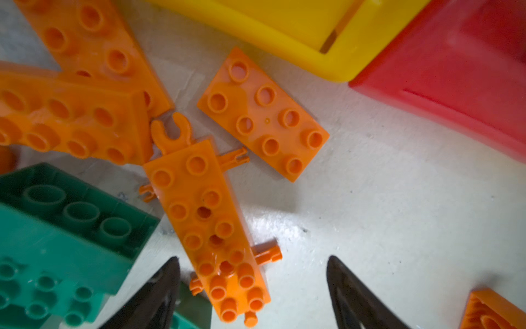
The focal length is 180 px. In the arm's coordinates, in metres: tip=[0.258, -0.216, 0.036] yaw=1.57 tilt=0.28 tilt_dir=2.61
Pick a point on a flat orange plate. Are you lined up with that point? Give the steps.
Flat orange plate: at (205, 217)
Where the gripper would land: (250, 257)
Gap right in the picture ≈ -0.022 m
Gap up in the picture ≈ 0.024 m
Picture right, in the arm's axes = (cos(yaw), sin(yaw)) = (cos(1.57), sin(1.57)) = (0.001, 1.000)
Picture up, in the arm's axes = (-sin(yaw), cos(yaw)) = (-1.000, 0.001)
Move = gap right · picture right + gap up · picture up = -0.022 · (0.001, 1.000) + 0.024 · (-1.000, 0.001) = (-0.024, -0.022) m
Goal = tip + move = (0.258, -0.216) + (-0.024, -0.022) = (0.234, -0.238) m
Distance to move = √((-0.024)² + (-0.022)²) = 0.033 m
Lined up (within 0.02 m)? 0.033 ≥ 0.02, so no
